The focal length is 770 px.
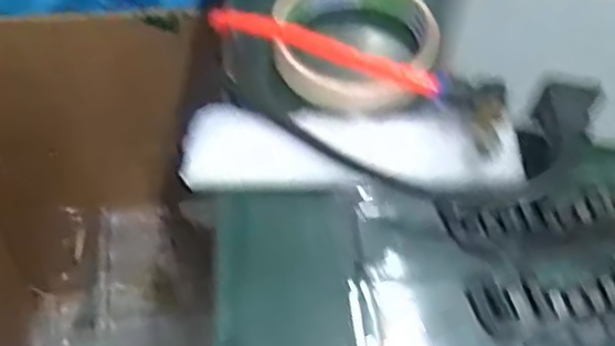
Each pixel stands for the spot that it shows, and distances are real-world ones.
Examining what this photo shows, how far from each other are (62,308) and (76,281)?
0.034 m

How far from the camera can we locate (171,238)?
933 millimetres

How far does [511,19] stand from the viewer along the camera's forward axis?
1.105ft

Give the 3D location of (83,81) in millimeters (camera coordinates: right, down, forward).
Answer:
(-216, -89, 761)

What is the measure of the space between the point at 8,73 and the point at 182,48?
0.173 meters

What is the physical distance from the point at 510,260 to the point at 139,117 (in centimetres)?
53.7

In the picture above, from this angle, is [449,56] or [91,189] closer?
[449,56]

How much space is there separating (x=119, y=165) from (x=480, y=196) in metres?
0.587

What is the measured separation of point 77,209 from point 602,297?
2.331ft

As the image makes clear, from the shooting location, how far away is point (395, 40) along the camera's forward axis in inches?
18.01

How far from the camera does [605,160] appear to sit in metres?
0.379

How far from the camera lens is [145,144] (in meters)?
0.847

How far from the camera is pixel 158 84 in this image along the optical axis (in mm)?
769

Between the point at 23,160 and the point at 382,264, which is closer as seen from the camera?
the point at 382,264

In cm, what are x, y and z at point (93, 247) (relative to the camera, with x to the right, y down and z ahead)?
(-24.7, 8.5, 91.6)

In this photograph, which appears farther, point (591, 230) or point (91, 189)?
point (91, 189)

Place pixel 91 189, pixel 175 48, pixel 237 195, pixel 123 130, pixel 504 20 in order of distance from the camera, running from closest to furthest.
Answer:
pixel 504 20 → pixel 237 195 → pixel 175 48 → pixel 123 130 → pixel 91 189

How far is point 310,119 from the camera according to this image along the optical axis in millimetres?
389

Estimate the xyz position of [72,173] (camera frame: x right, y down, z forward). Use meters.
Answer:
(-0.264, 0.000, 0.889)

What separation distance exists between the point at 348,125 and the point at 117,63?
415mm

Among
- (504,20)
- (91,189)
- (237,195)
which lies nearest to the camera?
(504,20)

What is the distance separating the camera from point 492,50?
355 mm

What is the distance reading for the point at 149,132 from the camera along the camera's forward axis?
32.69 inches
